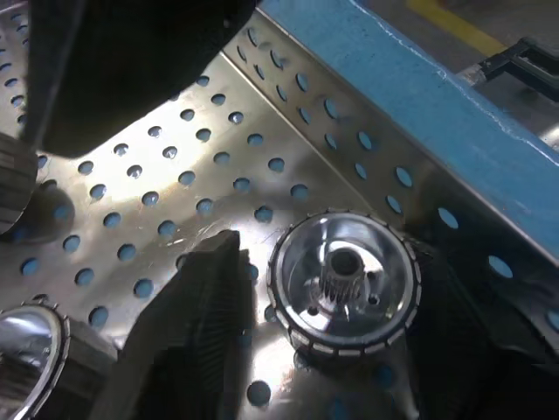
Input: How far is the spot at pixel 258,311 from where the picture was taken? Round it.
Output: About 10 cm
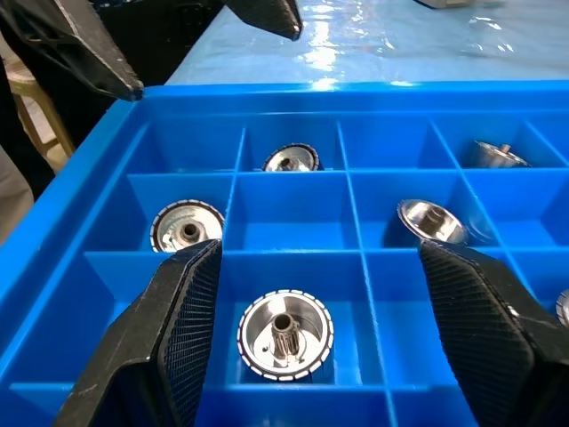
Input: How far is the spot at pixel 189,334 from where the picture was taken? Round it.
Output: About 7 cm
